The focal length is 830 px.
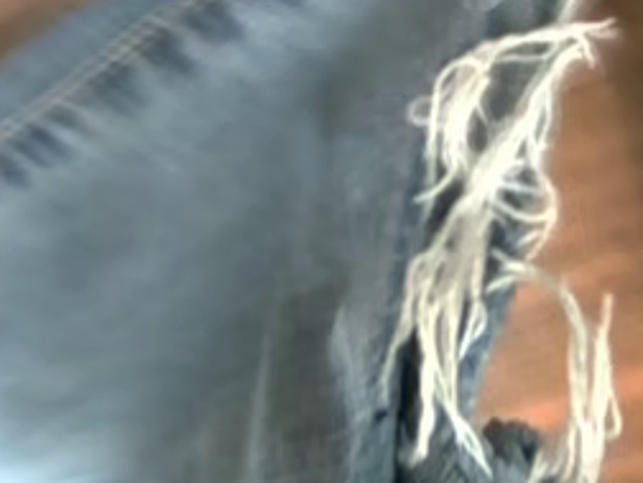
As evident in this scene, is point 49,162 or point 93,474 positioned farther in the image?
point 93,474

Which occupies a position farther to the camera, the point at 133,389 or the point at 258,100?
the point at 133,389

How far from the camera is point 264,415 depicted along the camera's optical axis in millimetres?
193

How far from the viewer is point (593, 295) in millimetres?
161

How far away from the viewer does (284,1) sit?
139 millimetres

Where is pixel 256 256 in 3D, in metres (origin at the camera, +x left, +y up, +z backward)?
(0.013, -0.003, -0.169)

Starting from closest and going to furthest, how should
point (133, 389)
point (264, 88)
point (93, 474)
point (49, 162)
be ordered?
1. point (264, 88)
2. point (49, 162)
3. point (133, 389)
4. point (93, 474)

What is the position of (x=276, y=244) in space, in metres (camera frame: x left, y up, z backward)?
(0.008, -0.001, -0.166)

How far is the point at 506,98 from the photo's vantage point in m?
0.13

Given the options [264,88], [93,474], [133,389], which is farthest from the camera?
[93,474]

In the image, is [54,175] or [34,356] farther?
[34,356]

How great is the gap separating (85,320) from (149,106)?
6.2 centimetres

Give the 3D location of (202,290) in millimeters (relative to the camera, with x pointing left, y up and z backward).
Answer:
(25, -11, -179)

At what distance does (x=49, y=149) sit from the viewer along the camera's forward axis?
0.560 ft

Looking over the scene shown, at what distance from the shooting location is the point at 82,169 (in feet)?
0.56

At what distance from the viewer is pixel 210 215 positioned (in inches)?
6.60

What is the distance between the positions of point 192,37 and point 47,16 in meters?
0.03

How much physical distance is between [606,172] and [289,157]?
0.188 ft

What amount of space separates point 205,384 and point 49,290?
1.60 inches

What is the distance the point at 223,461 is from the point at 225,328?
0.04 meters

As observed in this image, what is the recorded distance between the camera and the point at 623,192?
0.15 metres

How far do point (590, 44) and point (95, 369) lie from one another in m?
0.14

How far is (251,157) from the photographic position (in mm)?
157
